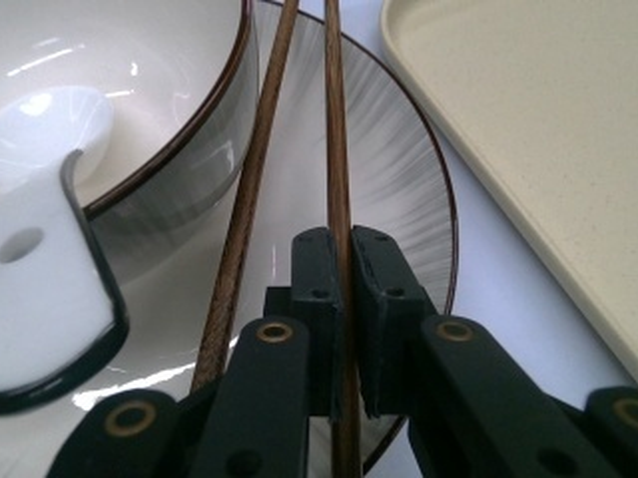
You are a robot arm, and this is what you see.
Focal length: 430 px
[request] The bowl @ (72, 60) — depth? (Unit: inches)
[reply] From where the picture was taken, the bowl @ (72, 60) is about 5.3 in away.
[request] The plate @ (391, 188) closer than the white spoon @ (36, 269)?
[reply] no
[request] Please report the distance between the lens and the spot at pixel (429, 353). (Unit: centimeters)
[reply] From where the picture was taken, the spot at pixel (429, 353) is about 6.8 cm away.
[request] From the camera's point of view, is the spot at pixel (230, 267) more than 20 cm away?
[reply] no
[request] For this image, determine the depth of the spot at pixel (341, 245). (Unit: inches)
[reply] Relative to the camera, the spot at pixel (341, 245) sits at a depth of 4.0 in.
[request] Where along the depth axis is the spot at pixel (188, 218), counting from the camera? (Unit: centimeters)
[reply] The z-distance from the camera to the spot at pixel (188, 218) is 9.2 cm.
